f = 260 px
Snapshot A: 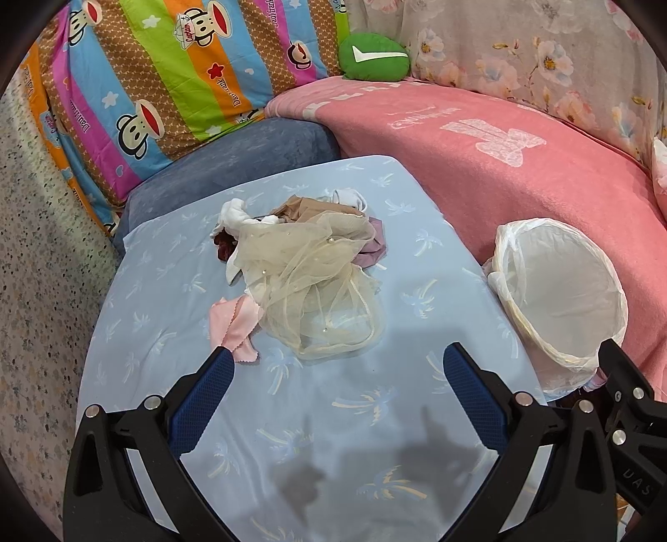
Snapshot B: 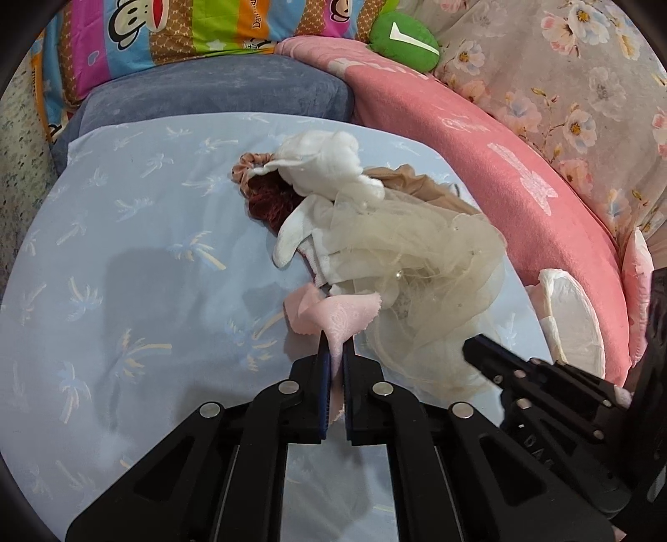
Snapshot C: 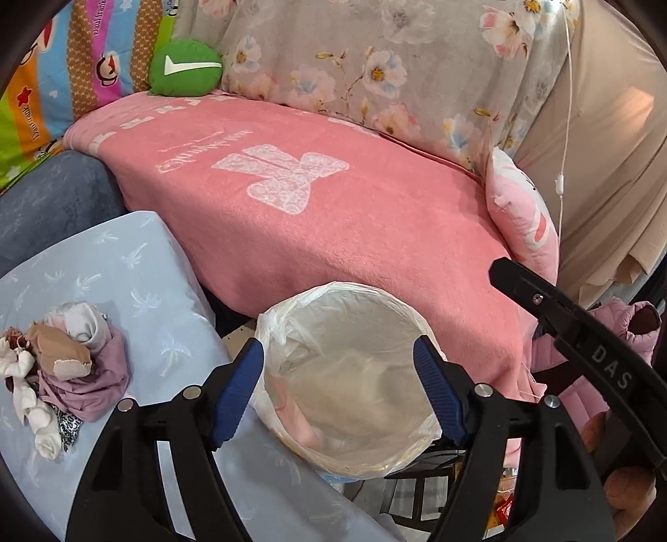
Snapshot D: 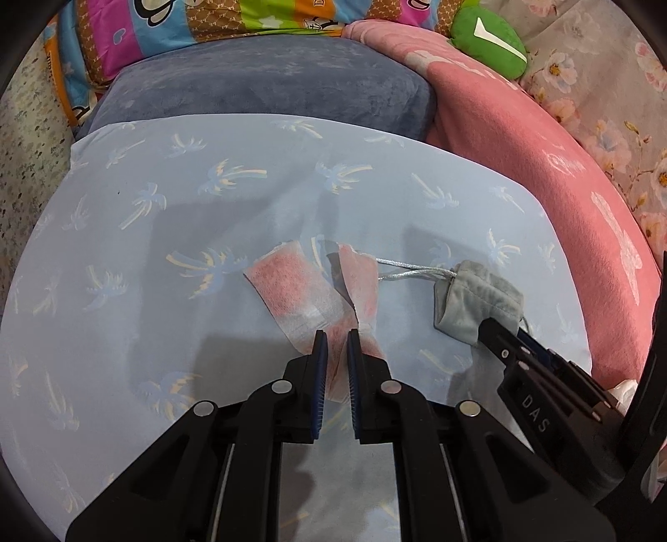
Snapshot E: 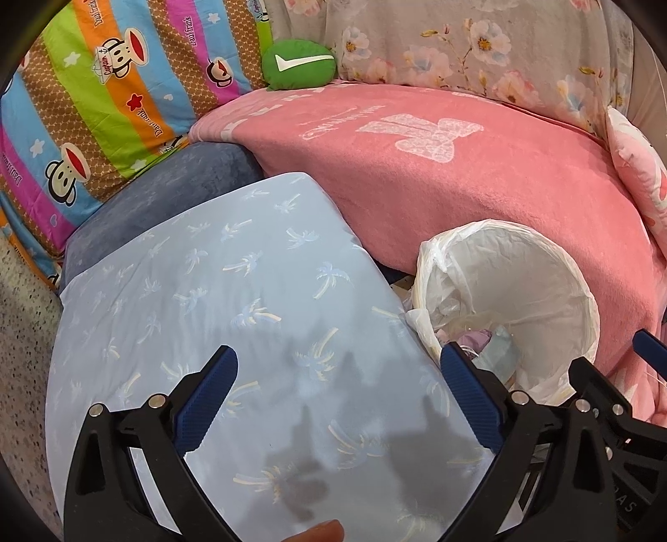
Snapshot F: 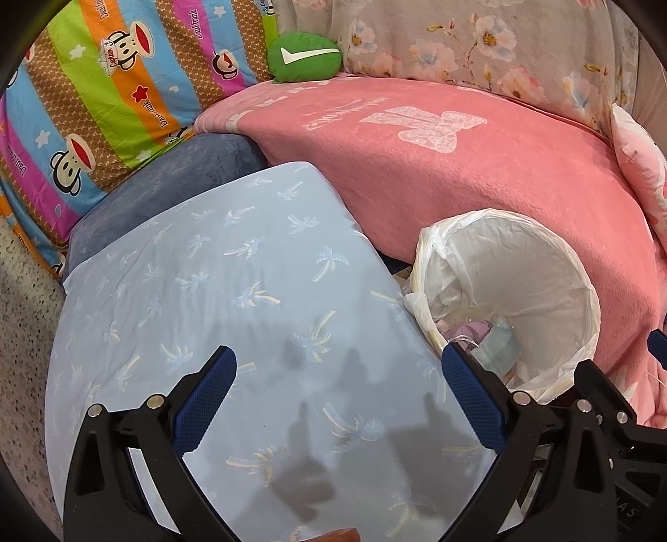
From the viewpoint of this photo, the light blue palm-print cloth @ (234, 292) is 0.284 metres away.
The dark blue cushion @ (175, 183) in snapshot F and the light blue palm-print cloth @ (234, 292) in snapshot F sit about 0.532 metres from each other.
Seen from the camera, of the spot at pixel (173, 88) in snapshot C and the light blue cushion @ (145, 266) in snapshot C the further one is the spot at pixel (173, 88) in snapshot C.
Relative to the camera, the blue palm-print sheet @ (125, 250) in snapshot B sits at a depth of 0.167 metres.
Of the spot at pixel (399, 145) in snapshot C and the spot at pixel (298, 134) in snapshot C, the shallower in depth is the spot at pixel (298, 134) in snapshot C.
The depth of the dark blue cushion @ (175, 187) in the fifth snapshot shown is 0.595 metres.
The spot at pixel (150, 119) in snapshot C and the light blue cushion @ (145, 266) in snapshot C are 0.599 metres apart.
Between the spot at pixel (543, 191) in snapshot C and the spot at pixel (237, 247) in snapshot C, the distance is 0.945 metres.
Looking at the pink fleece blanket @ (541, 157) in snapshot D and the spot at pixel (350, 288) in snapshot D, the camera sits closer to the spot at pixel (350, 288) in snapshot D.
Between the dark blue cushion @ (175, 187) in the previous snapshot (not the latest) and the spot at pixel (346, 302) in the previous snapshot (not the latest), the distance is 0.638 metres.
